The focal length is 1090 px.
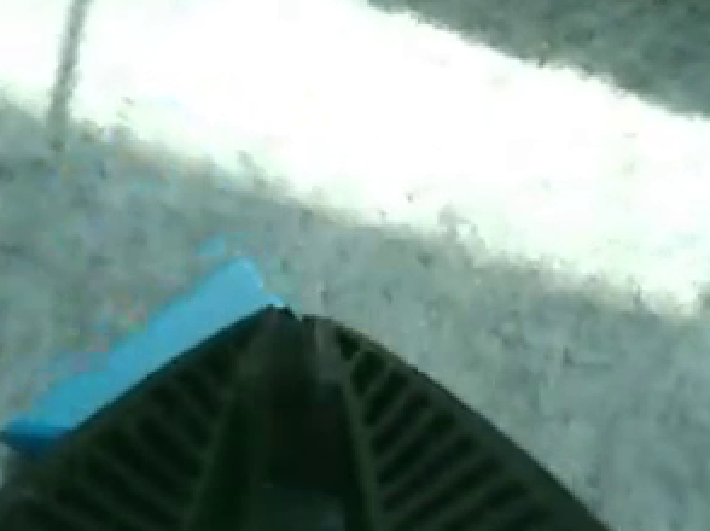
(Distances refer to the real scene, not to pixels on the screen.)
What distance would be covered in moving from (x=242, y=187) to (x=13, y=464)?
4.2cm

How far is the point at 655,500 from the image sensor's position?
127mm

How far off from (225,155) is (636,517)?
2.60 inches

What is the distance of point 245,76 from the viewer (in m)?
0.14

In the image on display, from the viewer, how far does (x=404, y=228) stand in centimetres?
13.8

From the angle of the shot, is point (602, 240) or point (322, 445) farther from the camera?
point (602, 240)

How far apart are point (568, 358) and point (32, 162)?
72mm

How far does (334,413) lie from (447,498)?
0.77 inches

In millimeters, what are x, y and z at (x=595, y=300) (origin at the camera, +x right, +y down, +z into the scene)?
(30, 4, 135)

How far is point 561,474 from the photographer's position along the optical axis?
5.04 inches

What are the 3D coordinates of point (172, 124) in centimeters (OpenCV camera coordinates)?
(-2.4, -1.9, 14.2)

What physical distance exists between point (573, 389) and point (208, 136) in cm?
5.6

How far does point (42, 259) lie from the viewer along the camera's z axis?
5.32 inches

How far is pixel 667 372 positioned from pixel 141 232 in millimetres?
66

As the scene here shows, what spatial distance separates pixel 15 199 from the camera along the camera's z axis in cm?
13.8

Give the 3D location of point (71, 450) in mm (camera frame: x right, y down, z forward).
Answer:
(-25, 16, 99)

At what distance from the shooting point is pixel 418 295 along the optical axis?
13.5 cm

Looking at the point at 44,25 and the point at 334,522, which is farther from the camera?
the point at 44,25

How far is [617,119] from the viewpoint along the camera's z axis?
0.14 metres

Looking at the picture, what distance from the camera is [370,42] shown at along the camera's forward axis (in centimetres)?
14.8

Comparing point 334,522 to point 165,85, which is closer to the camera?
point 334,522
